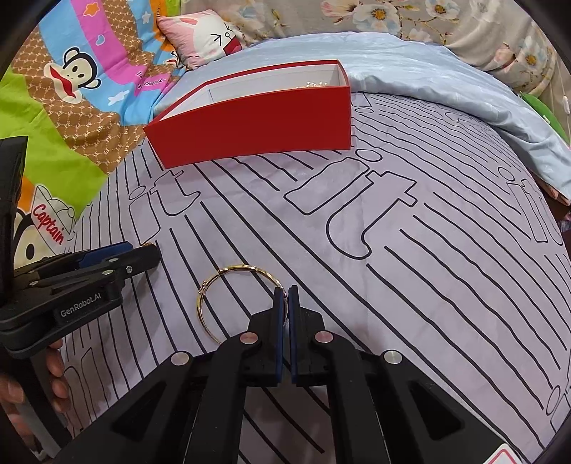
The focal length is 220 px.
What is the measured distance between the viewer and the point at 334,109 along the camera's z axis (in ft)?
0.539

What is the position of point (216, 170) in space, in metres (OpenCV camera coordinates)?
(-0.073, -0.073, 0.215)

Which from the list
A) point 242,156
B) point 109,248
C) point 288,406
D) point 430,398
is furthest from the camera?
point 242,156

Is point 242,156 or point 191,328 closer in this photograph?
point 191,328

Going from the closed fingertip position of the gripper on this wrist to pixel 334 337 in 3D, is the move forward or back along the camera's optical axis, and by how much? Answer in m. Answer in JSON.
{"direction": "back", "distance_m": 0.052}

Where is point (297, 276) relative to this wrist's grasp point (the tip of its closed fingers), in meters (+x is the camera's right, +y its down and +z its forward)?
(0.006, -0.014, 0.007)

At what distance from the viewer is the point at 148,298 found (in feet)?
0.473

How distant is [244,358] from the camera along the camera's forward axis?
7.0 cm

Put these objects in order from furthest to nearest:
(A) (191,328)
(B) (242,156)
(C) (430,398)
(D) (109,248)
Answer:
(B) (242,156) → (D) (109,248) → (A) (191,328) → (C) (430,398)

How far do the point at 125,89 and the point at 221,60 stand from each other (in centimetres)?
44.2

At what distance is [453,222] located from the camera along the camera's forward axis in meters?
0.132

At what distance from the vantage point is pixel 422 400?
0.150ft

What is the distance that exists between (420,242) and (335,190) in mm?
77

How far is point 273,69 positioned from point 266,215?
27.4cm

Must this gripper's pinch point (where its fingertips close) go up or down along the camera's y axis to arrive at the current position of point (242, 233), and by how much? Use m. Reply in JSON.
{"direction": "up", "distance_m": 0.041}

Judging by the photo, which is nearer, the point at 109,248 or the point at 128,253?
the point at 128,253

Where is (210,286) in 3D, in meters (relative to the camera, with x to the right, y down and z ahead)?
(-0.052, 0.031, 0.143)

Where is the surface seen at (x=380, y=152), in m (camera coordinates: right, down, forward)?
(0.091, -0.085, 0.189)

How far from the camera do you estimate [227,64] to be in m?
0.521

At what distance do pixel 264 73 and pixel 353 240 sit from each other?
0.312 m

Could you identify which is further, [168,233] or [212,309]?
[168,233]

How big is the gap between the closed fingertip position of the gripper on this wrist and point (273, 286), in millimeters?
13

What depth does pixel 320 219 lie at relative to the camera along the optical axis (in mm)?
156

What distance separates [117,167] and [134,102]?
0.857 feet

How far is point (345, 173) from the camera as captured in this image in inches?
7.04

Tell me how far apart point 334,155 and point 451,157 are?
0.428 feet

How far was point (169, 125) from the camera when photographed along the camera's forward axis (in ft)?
0.626
